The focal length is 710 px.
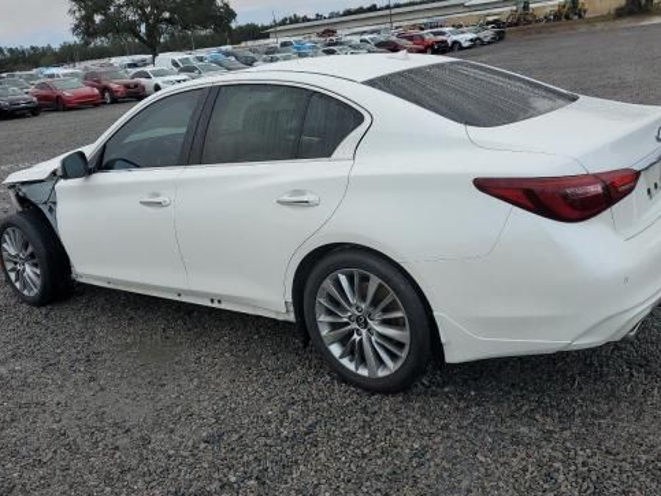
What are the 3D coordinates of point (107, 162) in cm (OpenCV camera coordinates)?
(-144, -55, 458)

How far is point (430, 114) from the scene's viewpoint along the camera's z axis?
130 inches

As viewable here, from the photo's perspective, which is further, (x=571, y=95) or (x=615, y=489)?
(x=571, y=95)

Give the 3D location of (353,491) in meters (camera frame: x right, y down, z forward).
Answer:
(0.10, 0.99, 2.90)

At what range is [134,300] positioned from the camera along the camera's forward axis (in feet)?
17.2

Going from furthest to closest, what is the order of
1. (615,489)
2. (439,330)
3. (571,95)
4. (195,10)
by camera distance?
(195,10), (571,95), (439,330), (615,489)

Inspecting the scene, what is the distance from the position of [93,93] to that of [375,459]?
30.3 metres

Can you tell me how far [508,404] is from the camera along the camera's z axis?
3383mm

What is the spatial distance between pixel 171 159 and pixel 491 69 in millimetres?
2011

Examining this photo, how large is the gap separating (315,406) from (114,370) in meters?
1.35

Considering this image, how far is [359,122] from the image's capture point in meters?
3.42

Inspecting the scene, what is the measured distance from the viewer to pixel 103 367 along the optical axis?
4234 millimetres

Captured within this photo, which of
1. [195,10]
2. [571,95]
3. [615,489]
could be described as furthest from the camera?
[195,10]

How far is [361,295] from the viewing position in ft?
11.2

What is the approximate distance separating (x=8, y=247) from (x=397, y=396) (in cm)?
341

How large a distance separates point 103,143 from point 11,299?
5.80ft

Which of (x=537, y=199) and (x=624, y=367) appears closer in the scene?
(x=537, y=199)

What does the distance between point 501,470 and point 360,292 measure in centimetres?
103

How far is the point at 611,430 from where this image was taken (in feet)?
10.1

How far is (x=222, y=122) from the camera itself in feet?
13.1

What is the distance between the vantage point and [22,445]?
349 cm

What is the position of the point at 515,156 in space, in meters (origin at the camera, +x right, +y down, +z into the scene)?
(0.78, -0.39, 2.99)

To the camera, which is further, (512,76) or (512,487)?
(512,76)
